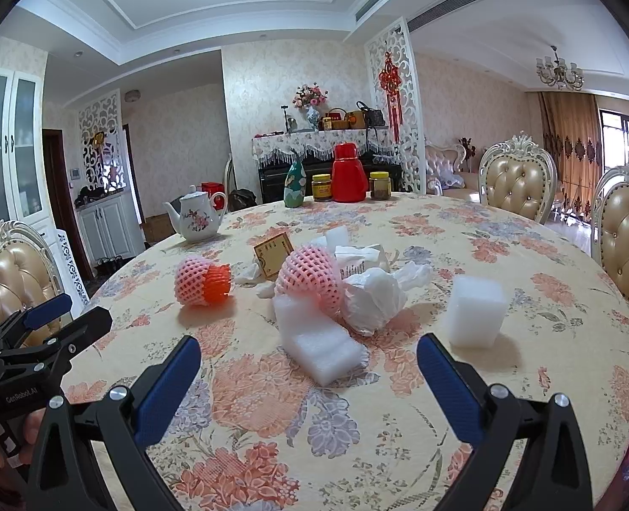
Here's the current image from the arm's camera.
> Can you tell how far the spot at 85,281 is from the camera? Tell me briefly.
I'd estimate 2.63 m.
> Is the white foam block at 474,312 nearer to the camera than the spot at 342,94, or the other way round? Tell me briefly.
Going with the white foam block at 474,312.
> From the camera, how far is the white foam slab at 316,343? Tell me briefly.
That's 0.25 m.
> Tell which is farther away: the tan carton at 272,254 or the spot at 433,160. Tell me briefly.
The spot at 433,160 is further away.
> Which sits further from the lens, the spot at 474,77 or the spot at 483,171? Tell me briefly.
Farther: the spot at 474,77
